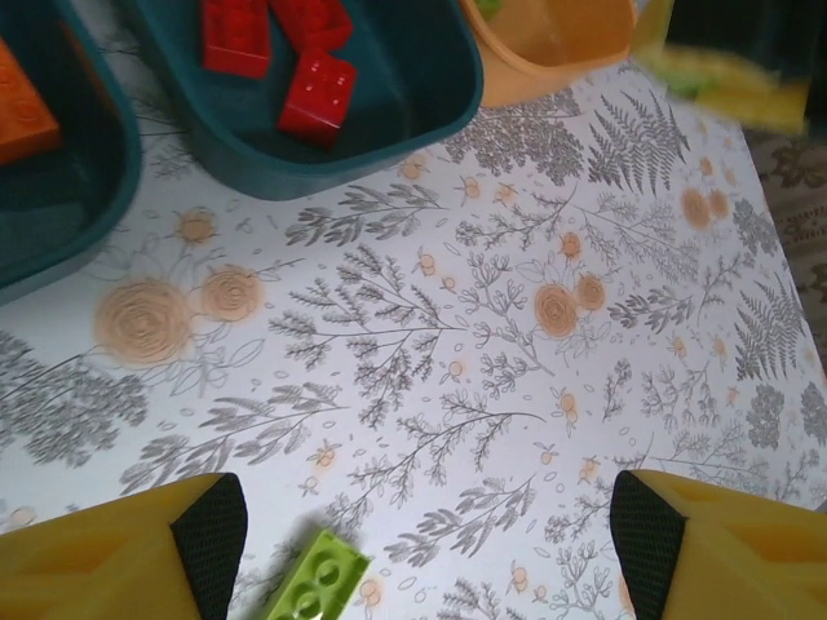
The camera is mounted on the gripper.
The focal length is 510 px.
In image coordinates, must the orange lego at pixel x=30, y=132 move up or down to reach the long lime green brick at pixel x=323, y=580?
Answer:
Down
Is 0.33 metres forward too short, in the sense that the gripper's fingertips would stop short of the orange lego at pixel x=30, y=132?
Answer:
No
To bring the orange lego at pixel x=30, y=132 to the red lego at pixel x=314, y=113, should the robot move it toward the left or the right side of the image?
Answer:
Right
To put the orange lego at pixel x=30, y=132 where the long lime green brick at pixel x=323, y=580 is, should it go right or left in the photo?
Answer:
Right
